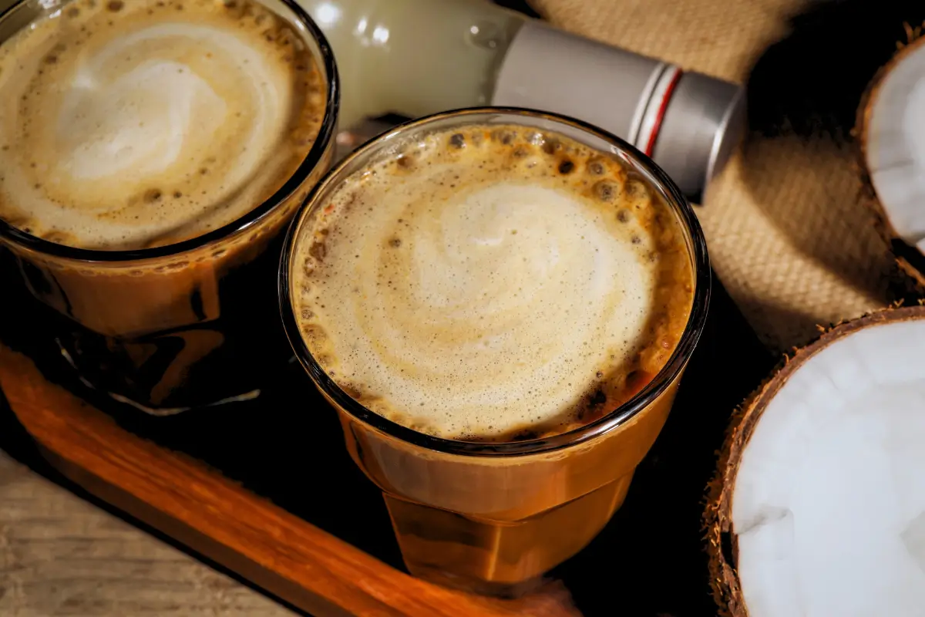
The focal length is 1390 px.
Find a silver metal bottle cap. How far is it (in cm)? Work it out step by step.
Position in the image: (627, 99)
Edge pixels: (507, 51), (736, 142)
Size in the image = sqrt((736 - 507)**2 + (142 - 51)**2) = 246 px
Real size ~ 6.3 cm
Distance from the camera = focal length * real size / size in the image = 1390 * 6.3 / 246 = 35.6 cm
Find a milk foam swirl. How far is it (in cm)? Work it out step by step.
Position in the image: (477, 291)
Edge pixels: (294, 281), (688, 305)
Size in the image = sqrt((688 - 294)**2 + (305 - 281)**2) = 395 px
Real size ~ 7.8 cm
Distance from the camera = focal length * real size / size in the image = 1390 * 7.8 / 395 = 27.4 cm
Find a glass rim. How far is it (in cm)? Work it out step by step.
Position in the image: (533, 443)
Edge pixels: (282, 310), (708, 295)
Size in the image = sqrt((708 - 282)**2 + (310 - 295)**2) = 426 px
Real size ~ 7.9 cm
Distance from the camera = focal length * real size / size in the image = 1390 * 7.9 / 426 = 25.8 cm
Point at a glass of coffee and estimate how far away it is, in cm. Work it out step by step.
Position in the image: (498, 330)
Edge pixels: (494, 108), (498, 593)
Size in the image = sqrt((498 - 494)**2 + (593 - 108)**2) = 485 px
Real size ~ 9.6 cm
Distance from the camera = focal length * real size / size in the image = 1390 * 9.6 / 485 = 27.5 cm
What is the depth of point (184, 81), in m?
0.315
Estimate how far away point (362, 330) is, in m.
0.272
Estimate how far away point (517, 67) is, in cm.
35.8
